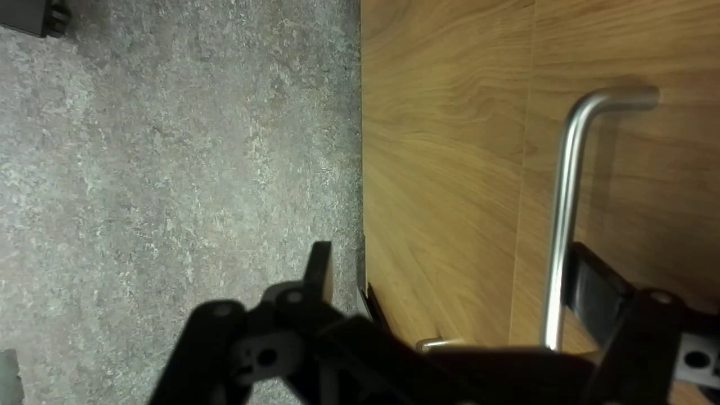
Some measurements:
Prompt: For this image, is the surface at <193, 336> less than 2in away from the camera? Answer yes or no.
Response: No.

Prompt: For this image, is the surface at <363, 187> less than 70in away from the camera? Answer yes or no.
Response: Yes.

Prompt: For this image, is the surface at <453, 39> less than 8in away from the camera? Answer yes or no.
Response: No.

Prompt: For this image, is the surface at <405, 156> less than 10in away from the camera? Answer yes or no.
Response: No.

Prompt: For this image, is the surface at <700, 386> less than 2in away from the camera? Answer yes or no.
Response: No.

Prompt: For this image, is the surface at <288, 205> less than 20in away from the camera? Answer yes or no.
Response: No.

